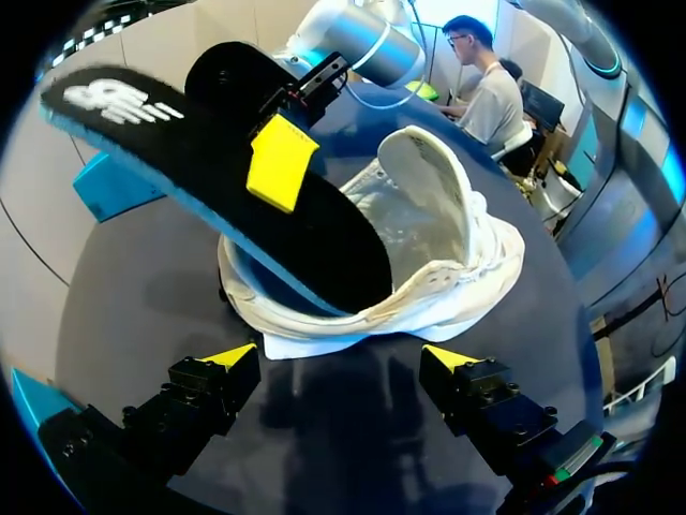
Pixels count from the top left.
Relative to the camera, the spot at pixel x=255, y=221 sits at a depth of 77 mm.
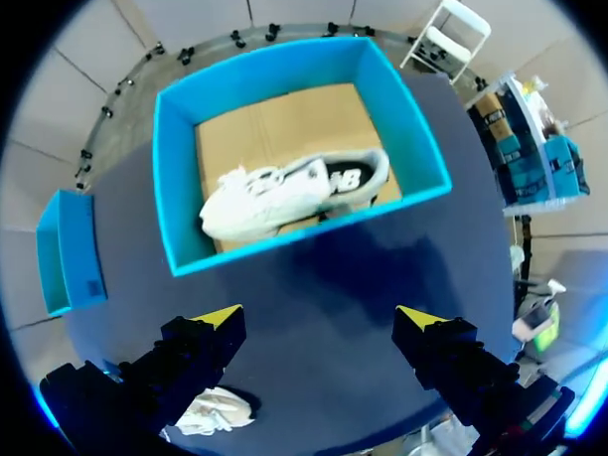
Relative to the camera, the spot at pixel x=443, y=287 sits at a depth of 348 mm.
